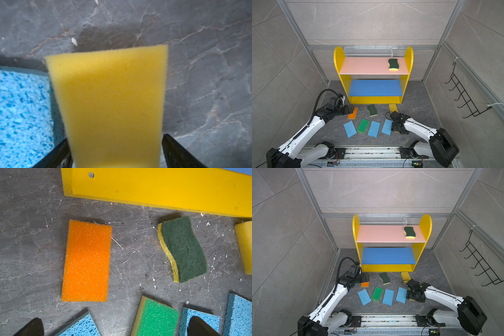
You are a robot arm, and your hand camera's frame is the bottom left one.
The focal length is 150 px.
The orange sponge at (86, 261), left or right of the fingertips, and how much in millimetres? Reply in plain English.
45 mm left, roughly.
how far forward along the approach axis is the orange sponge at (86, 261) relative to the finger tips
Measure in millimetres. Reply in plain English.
Roughly 132 mm ahead of the tips.
